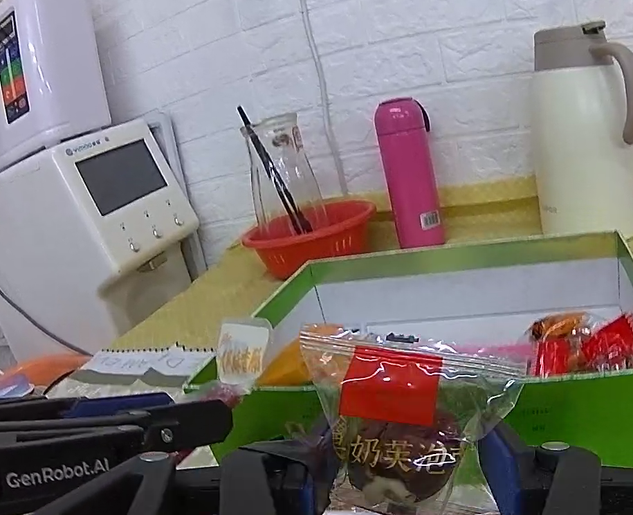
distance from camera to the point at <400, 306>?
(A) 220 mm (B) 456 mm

(B) 456 mm

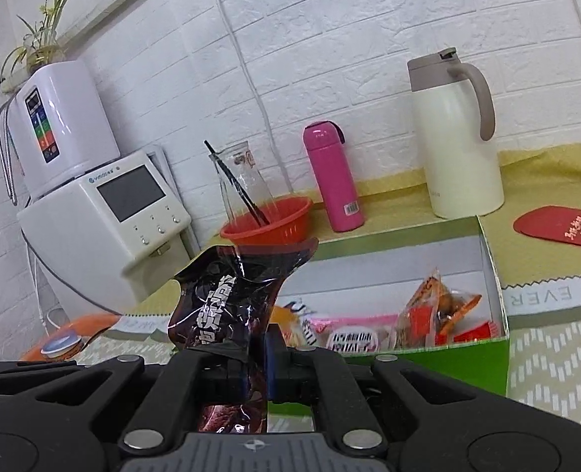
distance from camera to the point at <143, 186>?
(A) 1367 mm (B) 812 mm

(B) 812 mm

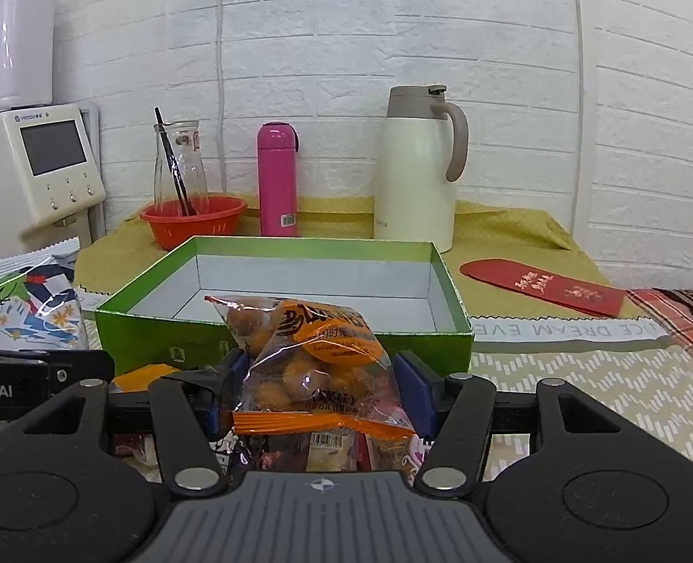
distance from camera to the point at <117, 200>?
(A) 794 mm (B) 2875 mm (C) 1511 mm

(A) 794 mm

